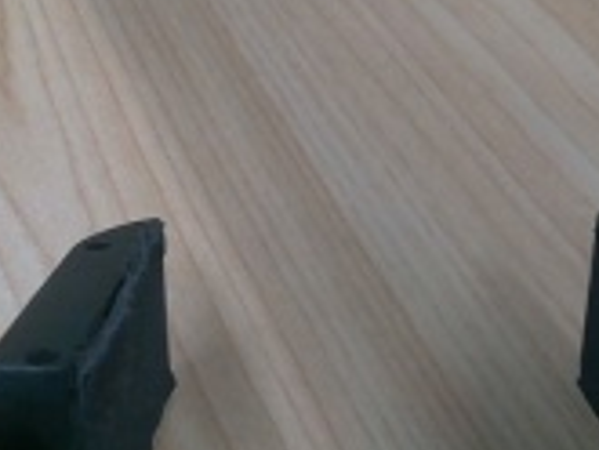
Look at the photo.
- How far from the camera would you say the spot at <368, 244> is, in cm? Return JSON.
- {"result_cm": 11.8}
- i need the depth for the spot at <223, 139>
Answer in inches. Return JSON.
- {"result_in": 5.1}
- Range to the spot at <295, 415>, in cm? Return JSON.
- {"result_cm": 10.5}
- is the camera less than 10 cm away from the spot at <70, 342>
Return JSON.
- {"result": true}
